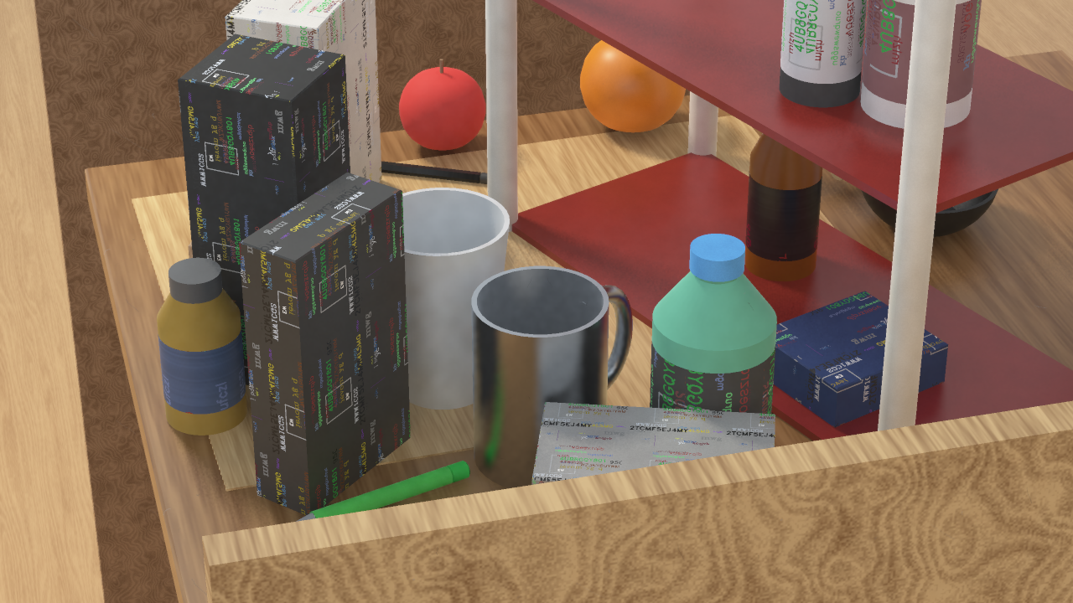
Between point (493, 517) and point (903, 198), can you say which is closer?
point (493, 517)

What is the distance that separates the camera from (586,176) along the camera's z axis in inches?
67.00

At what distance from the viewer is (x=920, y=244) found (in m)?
1.283

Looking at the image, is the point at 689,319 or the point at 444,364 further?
the point at 444,364

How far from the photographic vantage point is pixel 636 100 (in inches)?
67.55

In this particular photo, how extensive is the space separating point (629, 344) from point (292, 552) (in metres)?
0.492

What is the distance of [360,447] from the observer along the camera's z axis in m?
1.383

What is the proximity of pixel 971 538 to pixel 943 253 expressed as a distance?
579 mm

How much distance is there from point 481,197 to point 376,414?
150 mm

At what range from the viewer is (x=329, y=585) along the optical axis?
97.8cm

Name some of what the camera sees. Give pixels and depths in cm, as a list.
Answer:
- pencil (434, 172): 169.4 cm
- cup (447, 286): 139.7 cm

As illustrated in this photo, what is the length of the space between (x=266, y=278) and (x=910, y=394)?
355 mm

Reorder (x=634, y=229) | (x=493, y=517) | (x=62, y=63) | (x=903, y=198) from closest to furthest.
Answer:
(x=493, y=517) < (x=903, y=198) < (x=634, y=229) < (x=62, y=63)

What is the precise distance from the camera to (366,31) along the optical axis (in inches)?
63.82

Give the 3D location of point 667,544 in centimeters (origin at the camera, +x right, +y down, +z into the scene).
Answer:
(5.4, 10.1, 101.3)

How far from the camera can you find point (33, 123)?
3.385 meters

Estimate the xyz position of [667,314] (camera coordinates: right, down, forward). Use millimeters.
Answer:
(72, 7, 1337)

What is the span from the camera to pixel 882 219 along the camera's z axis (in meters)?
1.625
